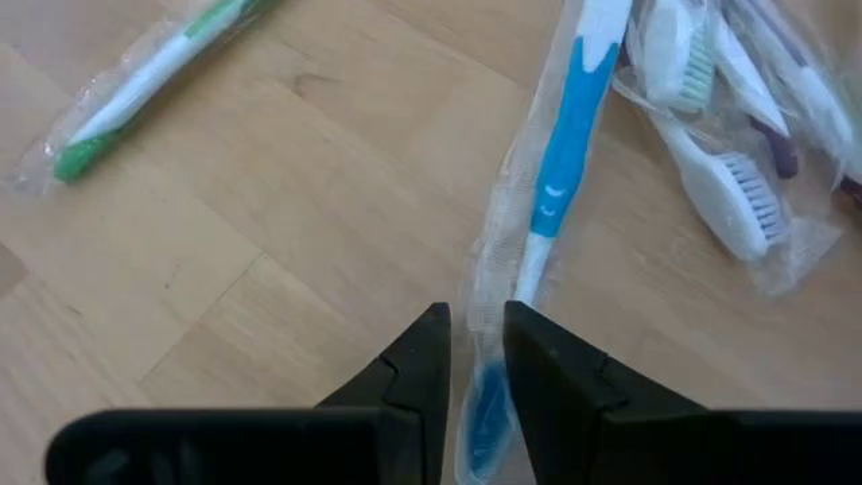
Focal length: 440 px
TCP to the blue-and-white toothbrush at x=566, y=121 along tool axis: 0.022 m
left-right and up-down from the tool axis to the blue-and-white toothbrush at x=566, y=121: Right 0.024 m and up 0.046 m
